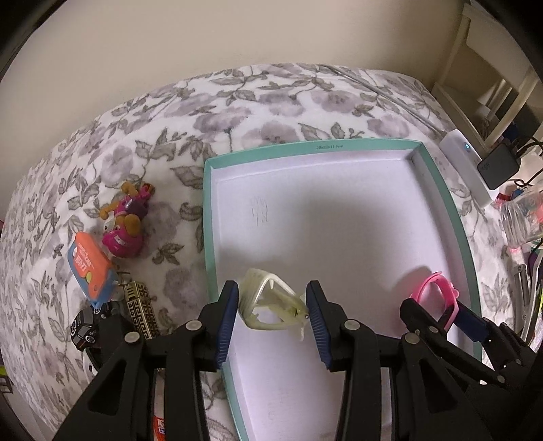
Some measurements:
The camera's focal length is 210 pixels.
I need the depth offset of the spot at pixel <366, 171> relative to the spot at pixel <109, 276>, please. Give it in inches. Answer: The gap is 2.5 in.
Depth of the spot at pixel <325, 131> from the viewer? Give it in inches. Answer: The depth is 8.3 in.
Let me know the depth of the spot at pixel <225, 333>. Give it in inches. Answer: It's about 3.1 in away.
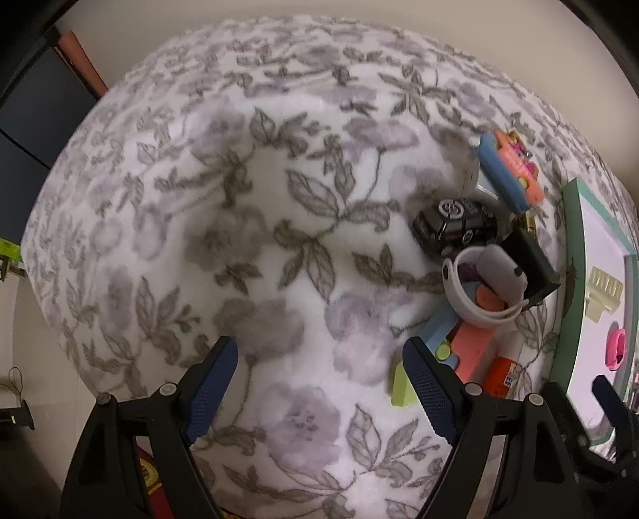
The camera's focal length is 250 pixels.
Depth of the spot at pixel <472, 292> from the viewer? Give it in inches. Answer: The depth is 5.7 in.
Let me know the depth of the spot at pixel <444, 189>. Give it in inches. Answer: It's about 7.0 in away.
